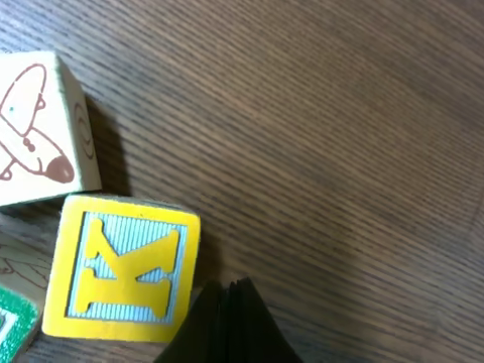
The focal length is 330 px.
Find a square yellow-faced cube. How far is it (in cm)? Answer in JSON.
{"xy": [128, 238], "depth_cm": 7.1}
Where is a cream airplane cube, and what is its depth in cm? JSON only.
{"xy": [1, 146], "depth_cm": 6.5}
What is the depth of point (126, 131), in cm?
10.1
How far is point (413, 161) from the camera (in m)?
0.128
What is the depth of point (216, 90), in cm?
10.8
